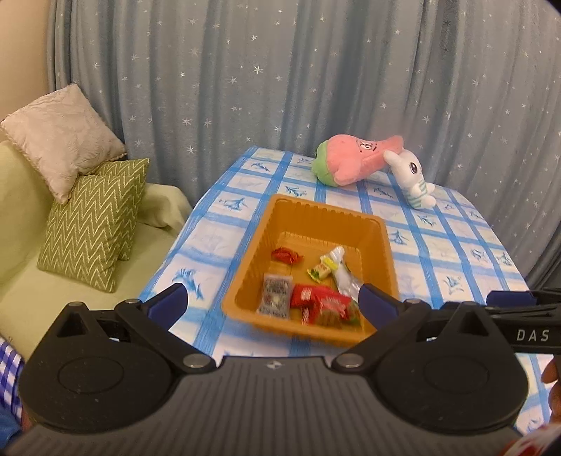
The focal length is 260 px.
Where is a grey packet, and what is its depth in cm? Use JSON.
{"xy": [275, 296], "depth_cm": 34.3}
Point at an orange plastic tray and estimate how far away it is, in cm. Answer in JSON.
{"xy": [380, 229], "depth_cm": 43.5}
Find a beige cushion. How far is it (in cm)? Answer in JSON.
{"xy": [63, 140], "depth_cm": 67.6}
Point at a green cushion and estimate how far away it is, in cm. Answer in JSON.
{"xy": [91, 224], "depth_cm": 68.1}
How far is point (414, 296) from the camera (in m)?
0.392
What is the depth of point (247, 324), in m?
0.326
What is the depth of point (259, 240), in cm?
37.4
